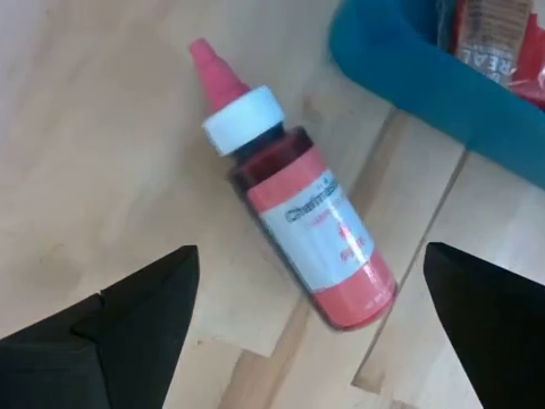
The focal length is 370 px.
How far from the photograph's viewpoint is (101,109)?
142 mm

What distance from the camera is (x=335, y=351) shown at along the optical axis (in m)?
0.173

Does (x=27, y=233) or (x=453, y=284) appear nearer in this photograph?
(x=453, y=284)

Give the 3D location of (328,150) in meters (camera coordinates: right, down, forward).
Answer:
(0.025, -0.024, 0.161)

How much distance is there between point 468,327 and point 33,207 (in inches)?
5.94

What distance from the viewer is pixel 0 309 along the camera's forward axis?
0.145 m

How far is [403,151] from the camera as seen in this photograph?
0.167 m

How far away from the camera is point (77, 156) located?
0.143 meters

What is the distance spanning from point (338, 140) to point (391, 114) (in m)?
0.027

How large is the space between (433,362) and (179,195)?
149 mm

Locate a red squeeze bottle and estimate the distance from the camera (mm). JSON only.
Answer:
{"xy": [300, 213], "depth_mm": 127}

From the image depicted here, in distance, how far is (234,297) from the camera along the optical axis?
16.1cm

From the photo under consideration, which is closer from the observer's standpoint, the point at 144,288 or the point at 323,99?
the point at 144,288

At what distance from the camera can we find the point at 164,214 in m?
0.151

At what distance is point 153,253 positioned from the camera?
153mm

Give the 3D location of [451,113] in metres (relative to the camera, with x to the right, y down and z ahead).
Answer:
(0.068, -0.035, 0.137)

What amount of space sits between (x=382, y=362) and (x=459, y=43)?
0.148 meters

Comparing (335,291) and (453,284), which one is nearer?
(453,284)
